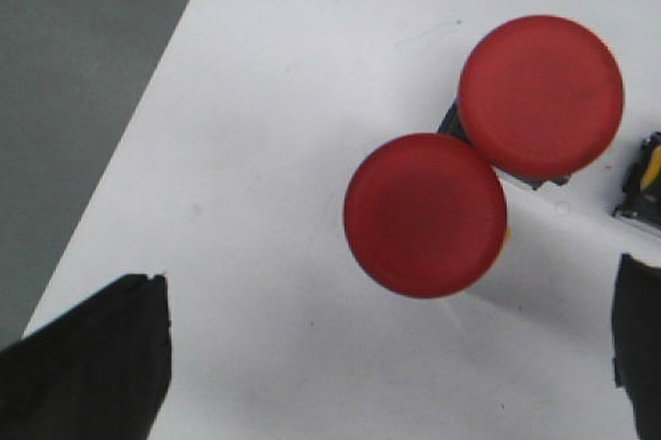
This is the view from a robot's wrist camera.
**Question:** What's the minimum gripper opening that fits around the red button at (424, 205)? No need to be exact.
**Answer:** roughly 4 cm

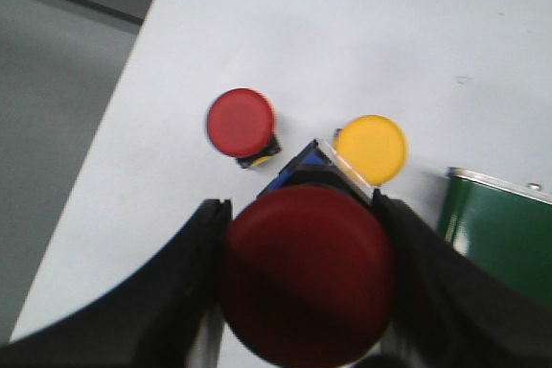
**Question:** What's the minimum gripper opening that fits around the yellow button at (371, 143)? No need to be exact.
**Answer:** roughly 4 cm

